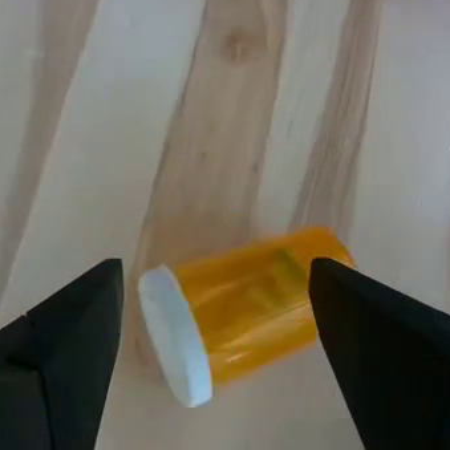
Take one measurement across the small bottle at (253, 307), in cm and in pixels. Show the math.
True size: about 3.6 cm
Edges: (235, 250), (271, 359)
Size in the image = sqrt((271 - 235)^2 + (359 - 250)^2) = 115 px
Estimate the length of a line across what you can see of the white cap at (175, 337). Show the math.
True size: about 4.3 cm
Edges: (151, 269), (200, 404)
Size in the image = sqrt((200 - 151)^2 + (404 - 269)^2) = 144 px
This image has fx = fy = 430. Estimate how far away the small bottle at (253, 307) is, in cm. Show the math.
Depth = focal length * true size / size in the image = 430 * 3.6 / 115 = 13.5 cm
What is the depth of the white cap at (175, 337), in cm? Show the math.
Depth = focal length * true size / size in the image = 430 * 4.3 / 144 = 12.8 cm
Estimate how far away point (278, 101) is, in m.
0.188
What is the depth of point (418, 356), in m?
0.068
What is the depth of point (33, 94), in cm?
17.0
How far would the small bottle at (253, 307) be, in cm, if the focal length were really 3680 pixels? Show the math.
Depth = focal length * true size / size in the image = 3680 * 3.6 / 115 = 115.2 cm
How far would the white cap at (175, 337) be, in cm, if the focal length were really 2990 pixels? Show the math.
Depth = focal length * true size / size in the image = 2990 * 4.3 / 144 = 89.3 cm
